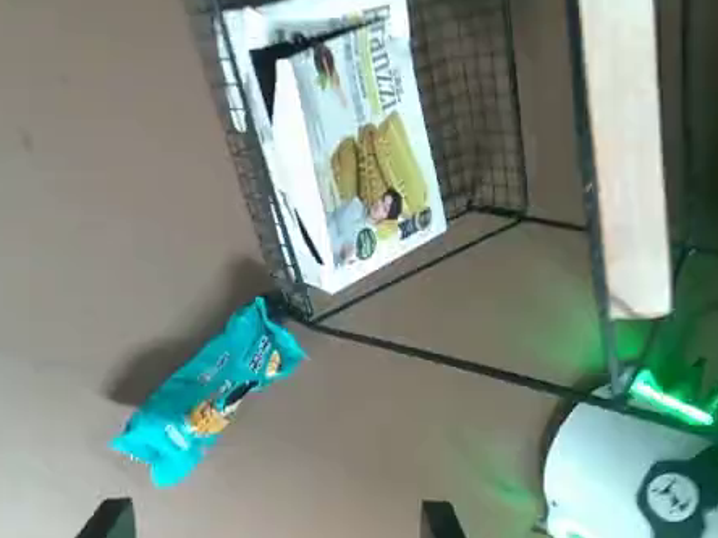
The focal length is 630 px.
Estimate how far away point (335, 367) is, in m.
0.447
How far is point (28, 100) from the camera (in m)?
0.313
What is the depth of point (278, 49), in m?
0.311
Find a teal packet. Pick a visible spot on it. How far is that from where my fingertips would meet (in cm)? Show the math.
Where the fingertips would meet: pixel (281, 517), depth ≈ 15.6 cm
Teal packet: pixel (181, 417), depth ≈ 35.5 cm
Forward = object depth - fingertip depth = 35.5 - 15.6 = 19.9 cm
Right of the fingertips ≈ -6.7 cm
Down from the fingertips ≈ 1.3 cm
Distance = √(forward² + right² + down²) = √(19.9² + (-6.7)² + 1.3²) = 21.0 cm
